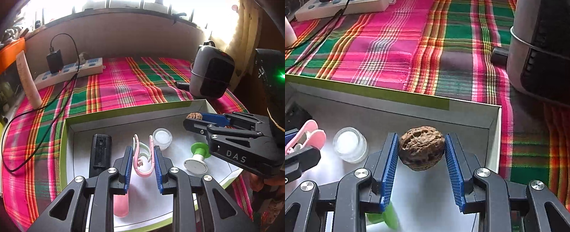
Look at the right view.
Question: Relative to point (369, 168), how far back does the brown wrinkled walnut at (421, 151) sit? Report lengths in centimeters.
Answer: 2.6 cm

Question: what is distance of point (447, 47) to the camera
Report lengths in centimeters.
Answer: 21.3 cm

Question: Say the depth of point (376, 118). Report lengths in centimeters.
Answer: 16.5 cm

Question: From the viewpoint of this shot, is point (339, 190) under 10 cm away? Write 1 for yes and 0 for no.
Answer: 1

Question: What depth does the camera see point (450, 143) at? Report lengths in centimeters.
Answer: 11.1 cm

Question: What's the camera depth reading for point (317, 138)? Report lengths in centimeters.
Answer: 12.5 cm

